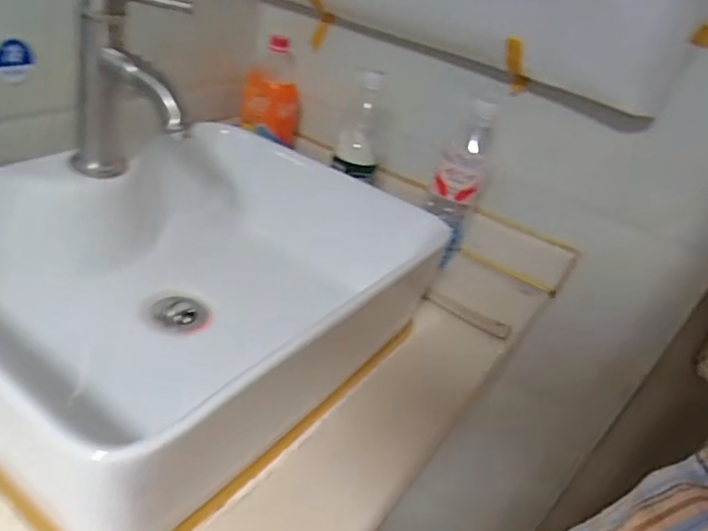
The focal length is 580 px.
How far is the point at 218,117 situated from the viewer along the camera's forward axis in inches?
36.28

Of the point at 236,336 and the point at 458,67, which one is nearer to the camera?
the point at 236,336

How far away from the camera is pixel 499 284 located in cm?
82.2

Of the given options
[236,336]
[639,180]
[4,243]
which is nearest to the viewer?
[4,243]

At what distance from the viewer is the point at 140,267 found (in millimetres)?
595

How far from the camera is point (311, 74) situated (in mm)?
897

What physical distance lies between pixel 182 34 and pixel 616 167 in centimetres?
55.5

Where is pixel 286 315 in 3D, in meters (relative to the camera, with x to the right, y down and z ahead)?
(-0.080, 0.057, 0.668)

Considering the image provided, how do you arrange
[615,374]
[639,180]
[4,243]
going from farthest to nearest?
[615,374]
[639,180]
[4,243]

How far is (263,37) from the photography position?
101.0 centimetres

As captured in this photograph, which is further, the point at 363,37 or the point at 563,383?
the point at 563,383

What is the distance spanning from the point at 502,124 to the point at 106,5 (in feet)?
1.552

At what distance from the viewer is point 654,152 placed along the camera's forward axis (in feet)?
2.421

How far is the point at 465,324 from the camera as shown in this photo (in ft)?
2.342

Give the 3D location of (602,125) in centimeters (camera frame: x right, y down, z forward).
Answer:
(27.8, -16.0, 73.0)

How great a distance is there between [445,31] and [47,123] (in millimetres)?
527

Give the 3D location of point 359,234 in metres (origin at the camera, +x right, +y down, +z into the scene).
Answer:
(0.003, -0.036, 0.691)

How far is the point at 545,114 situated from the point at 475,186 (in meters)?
0.112

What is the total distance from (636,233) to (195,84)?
2.038 feet

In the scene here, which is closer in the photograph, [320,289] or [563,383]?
[320,289]

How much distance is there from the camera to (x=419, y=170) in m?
0.892

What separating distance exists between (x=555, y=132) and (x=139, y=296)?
20.40 inches

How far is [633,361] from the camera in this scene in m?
0.937
